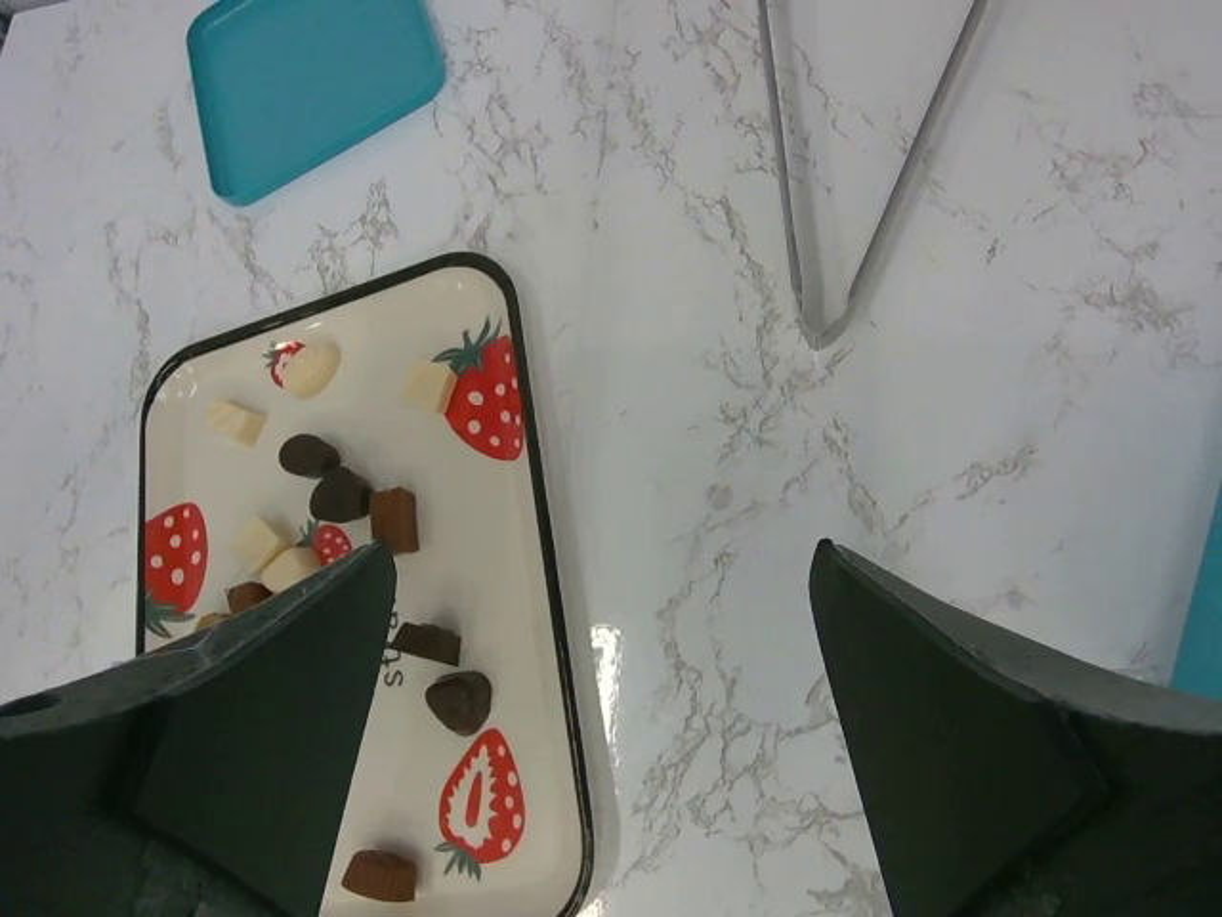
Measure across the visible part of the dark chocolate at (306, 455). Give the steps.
Real size ≈ 3.5 cm
Opposite edges: (279, 455), (338, 455)
Size in pixels = 338 − 279 = 59 px
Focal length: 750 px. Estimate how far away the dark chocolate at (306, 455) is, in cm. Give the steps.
Depth = focal length × real size / size in pixels = 750 × 3.5 / 59 = 44.5 cm
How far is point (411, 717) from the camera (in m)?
0.38
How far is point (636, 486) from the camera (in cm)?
37.8
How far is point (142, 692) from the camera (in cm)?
7.9
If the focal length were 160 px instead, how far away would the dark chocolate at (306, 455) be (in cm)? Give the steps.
Depth = focal length × real size / size in pixels = 160 × 3.5 / 59 = 9.5 cm
